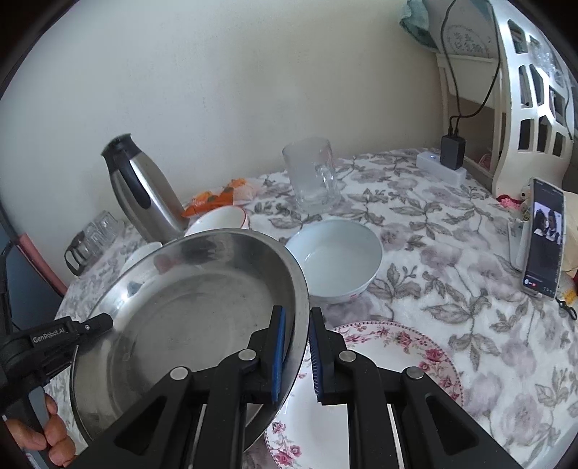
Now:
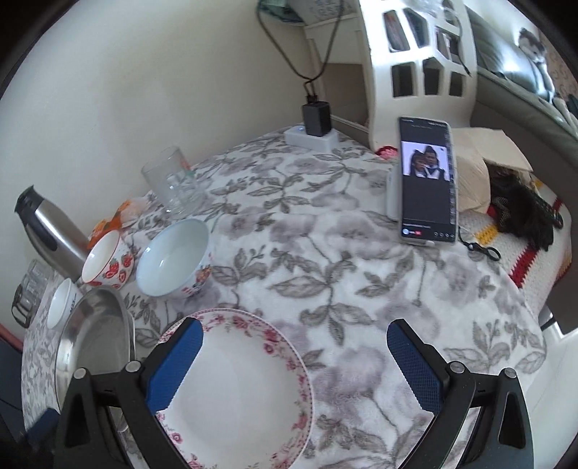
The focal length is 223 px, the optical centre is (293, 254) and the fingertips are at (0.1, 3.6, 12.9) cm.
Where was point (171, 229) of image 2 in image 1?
[328, 225]
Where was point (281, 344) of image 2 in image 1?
[443, 364]
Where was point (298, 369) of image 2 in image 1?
[454, 387]
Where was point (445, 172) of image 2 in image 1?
[558, 236]
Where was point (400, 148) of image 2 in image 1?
[533, 207]
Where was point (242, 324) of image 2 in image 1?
[405, 340]
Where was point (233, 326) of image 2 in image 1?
[393, 341]
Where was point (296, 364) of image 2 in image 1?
[452, 383]
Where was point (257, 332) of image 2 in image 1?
[418, 350]
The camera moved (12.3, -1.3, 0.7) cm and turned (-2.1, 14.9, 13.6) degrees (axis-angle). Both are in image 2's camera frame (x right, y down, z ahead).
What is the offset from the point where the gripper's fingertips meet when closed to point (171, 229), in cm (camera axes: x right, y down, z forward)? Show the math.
Same point in image 1: (328, 225)
Lens distortion: too large to triangulate
Estimated depth ≈ 27.2 cm
Right of the camera ≈ -16.7 cm
Down from the camera ≈ -3.4 cm
Offset = (right, down, depth) - fingertips = (-16.7, -3.4, 27.2) - (0.1, 3.6, 12.9) = (-16.8, -7.0, 14.3) cm
Between the fingers? no
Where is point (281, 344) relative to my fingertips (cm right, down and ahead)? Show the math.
Same point in image 1: (443, 364)
Lens distortion: too large to triangulate
Estimated depth ≈ 18.1 cm
Right of the camera ≈ -1.0 cm
Down from the camera ≈ 7.8 cm
Offset = (right, down, depth) - fingertips = (-1.0, 7.8, 18.1) - (0.1, 3.6, 12.9) = (-1.1, 4.2, 5.2) cm
Between the fingers? no
